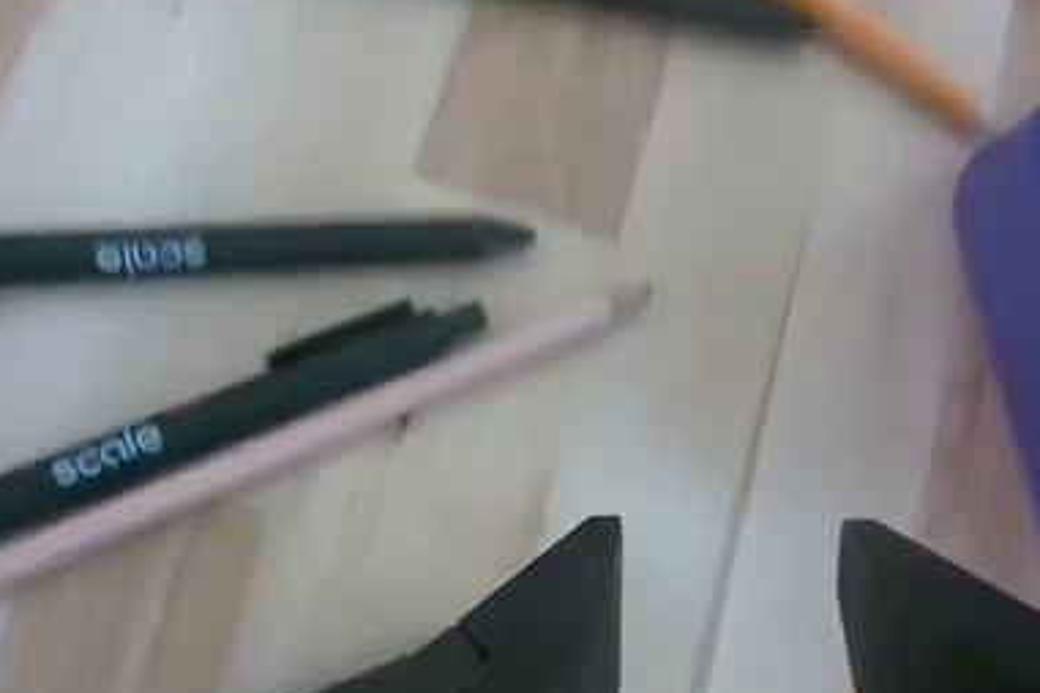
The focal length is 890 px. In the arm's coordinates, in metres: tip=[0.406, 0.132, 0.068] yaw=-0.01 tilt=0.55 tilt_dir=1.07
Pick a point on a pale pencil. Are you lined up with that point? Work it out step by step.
Pale pencil: pixel (244, 465)
Spot straight below the gripper: (590, 533)
Gap right in the picture ~ -0.068 m
Gap up in the picture ~ 0.013 m
Picture right, in the arm's axes = (cos(yaw), sin(yaw)) = (cos(-0.01), sin(-0.01)) = (1.000, -0.010)
Picture up, in the arm's axes = (-sin(yaw), cos(yaw)) = (0.010, 1.000)
Move = gap right * picture right + gap up * picture up = -0.068 * (1.000, -0.010) + 0.013 * (0.010, 1.000) = (-0.068, 0.014) m
Target = tip + move = (0.406, 0.132) + (-0.068, 0.014) = (0.338, 0.146) m
Length of the move = sqrt((-0.068)**2 + 0.014**2) = 0.069 m
Lined up (within 0.02 m)? 0.069 >= 0.02, so no
